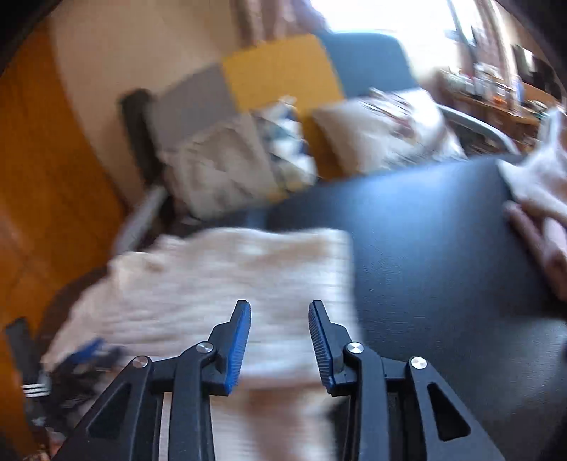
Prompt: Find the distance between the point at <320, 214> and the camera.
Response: I'd say 28 centimetres.

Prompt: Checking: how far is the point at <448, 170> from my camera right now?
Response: The point at <448, 170> sits about 27 centimetres away.

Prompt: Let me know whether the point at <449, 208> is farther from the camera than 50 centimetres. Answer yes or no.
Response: No

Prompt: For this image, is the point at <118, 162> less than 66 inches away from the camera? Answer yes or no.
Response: Yes

